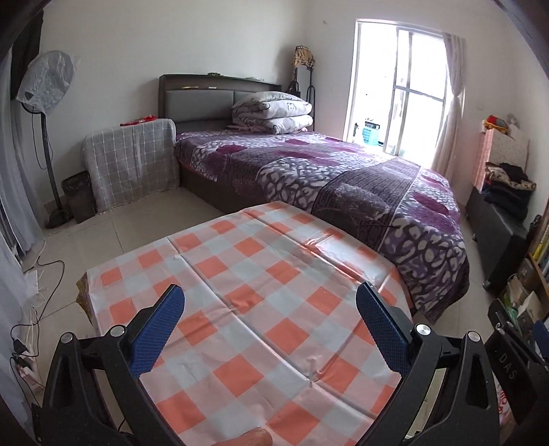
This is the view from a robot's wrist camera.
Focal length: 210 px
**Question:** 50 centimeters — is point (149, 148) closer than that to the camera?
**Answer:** Nope.

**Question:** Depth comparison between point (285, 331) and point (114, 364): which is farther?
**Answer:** Point (285, 331).

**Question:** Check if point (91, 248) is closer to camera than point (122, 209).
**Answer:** Yep.

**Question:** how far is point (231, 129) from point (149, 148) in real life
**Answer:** 94.6 centimeters.

